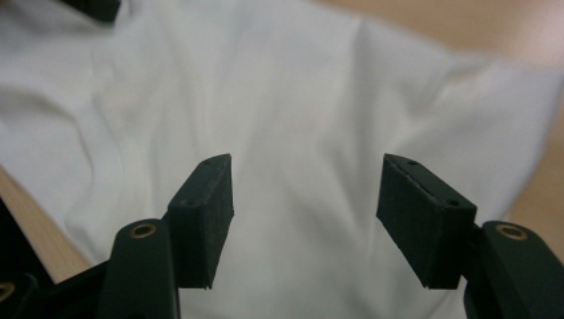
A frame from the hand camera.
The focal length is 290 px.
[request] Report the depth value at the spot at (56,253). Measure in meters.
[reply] The depth is 0.126 meters.
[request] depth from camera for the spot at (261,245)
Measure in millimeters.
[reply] 125 millimeters from the camera.
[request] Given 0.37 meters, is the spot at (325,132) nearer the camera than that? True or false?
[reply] True.
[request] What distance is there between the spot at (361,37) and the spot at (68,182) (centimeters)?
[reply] About 20.0 centimeters apart.
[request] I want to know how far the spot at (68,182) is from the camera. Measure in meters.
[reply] The spot at (68,182) sits about 0.146 meters away.
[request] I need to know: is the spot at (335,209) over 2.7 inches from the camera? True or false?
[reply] True.
